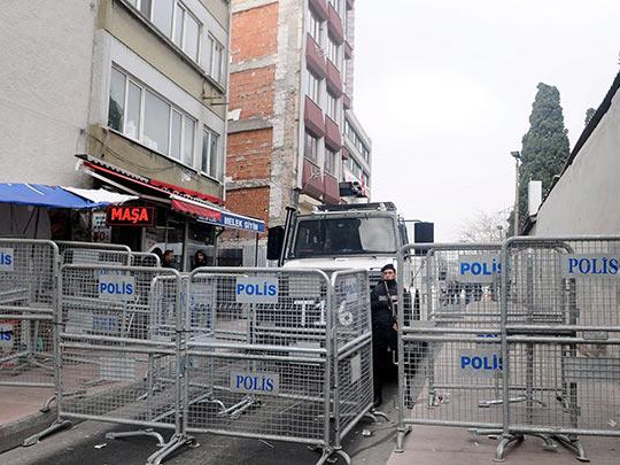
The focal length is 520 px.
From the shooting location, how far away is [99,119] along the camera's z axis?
1100cm

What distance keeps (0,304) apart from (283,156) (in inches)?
667

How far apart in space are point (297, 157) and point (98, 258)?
1635 centimetres

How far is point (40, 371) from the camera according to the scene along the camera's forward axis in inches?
271

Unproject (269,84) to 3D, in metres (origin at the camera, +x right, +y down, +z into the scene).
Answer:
(-1.86, -6.77, 23.79)

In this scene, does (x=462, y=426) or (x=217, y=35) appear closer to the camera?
(x=462, y=426)

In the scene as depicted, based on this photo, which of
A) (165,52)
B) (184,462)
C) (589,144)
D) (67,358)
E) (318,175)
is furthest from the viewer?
(318,175)

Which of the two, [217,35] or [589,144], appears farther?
[217,35]

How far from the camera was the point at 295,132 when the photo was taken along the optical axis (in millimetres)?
23085

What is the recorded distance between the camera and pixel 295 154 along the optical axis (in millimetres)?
22960

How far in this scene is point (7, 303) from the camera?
6836 mm

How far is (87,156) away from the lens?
10.6m

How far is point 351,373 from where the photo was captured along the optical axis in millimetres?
5175

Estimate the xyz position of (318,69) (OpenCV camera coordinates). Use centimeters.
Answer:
(43, -811, 2586)

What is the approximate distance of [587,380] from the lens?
4.48 meters

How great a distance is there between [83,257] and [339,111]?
974 inches

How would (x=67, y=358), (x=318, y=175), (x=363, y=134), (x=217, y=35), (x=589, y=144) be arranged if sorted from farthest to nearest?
(x=363, y=134), (x=318, y=175), (x=217, y=35), (x=589, y=144), (x=67, y=358)

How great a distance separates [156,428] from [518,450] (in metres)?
3.66

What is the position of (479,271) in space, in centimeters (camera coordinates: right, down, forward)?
(158, 36, 481)

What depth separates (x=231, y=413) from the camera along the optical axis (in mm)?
5718

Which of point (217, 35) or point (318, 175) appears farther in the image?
point (318, 175)

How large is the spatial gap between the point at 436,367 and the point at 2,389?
17.9 feet

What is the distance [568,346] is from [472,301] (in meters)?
0.95
